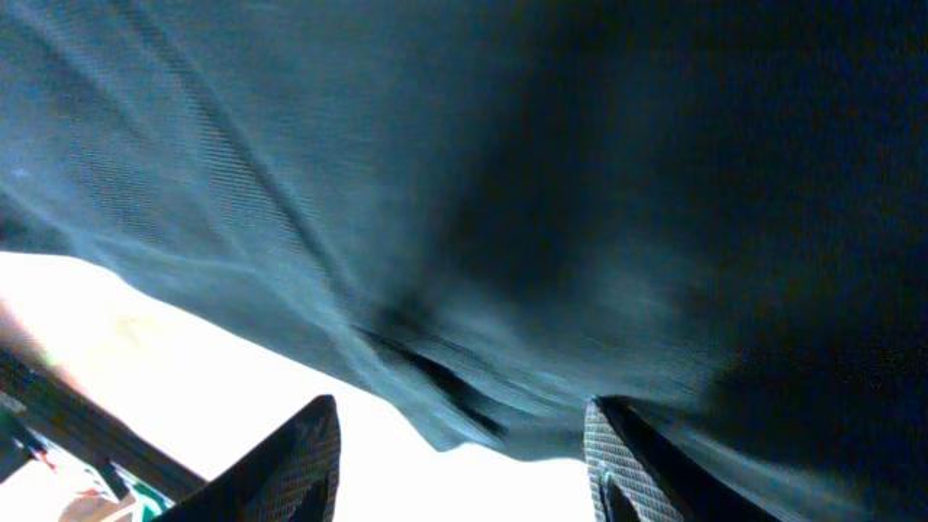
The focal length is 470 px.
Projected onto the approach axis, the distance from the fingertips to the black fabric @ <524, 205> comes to 0.6 centimeters.
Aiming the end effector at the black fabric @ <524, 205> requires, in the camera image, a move up.
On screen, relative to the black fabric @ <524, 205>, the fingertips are lower.
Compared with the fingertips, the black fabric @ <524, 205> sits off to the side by 1.1 centimeters right.
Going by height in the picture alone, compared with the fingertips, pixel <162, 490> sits lower.
